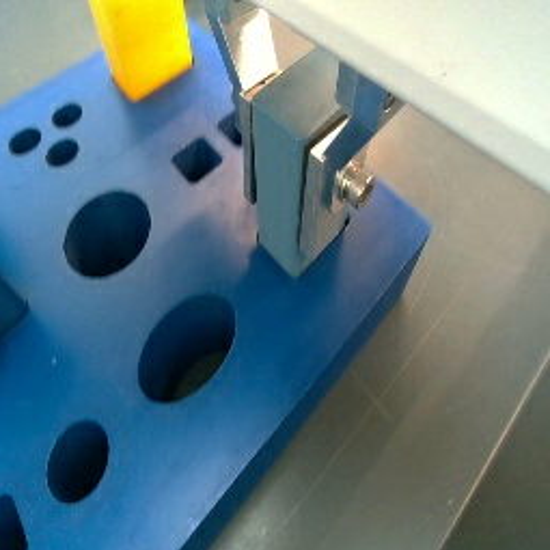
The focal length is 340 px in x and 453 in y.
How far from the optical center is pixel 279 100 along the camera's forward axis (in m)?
0.12

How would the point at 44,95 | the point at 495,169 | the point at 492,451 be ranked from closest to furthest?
1. the point at 492,451
2. the point at 44,95
3. the point at 495,169

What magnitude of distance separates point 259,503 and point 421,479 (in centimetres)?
8.2

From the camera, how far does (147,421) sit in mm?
131

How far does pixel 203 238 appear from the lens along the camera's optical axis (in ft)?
0.56

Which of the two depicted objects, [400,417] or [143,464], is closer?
[143,464]

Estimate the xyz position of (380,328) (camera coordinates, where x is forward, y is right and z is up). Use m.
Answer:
(0.206, 0.064, -0.025)

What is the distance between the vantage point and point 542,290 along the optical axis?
22.0cm

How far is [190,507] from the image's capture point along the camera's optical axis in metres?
0.12

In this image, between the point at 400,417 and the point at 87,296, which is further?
the point at 400,417

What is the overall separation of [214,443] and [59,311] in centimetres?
8.6

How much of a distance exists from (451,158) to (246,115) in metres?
0.21

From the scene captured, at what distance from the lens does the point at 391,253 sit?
0.553ft

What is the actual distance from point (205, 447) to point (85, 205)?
0.389 feet

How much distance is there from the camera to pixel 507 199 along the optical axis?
0.25 m

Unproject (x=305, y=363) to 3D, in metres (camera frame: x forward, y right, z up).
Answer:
(0.143, 0.013, -0.028)

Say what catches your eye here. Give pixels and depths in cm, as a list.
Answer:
- board [257, 410]: 13.4 cm
- yellow block [141, 44]: 20.3 cm

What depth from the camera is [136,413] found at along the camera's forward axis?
0.13 metres
